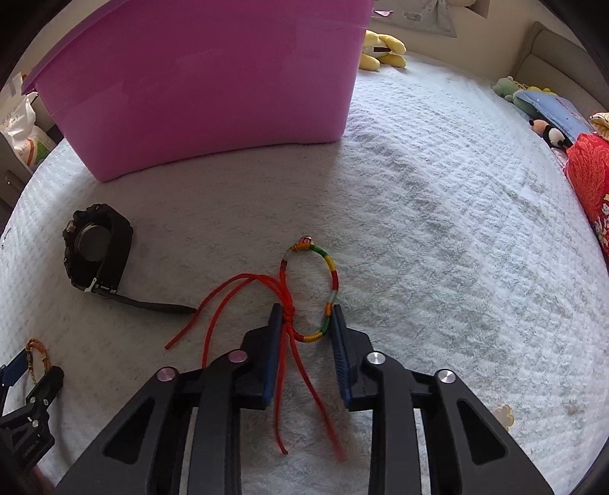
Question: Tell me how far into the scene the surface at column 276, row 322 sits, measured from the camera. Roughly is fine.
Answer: approx. 100 mm

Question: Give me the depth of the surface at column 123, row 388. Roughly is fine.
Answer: approx. 93 mm

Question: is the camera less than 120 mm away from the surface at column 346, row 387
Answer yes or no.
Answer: yes

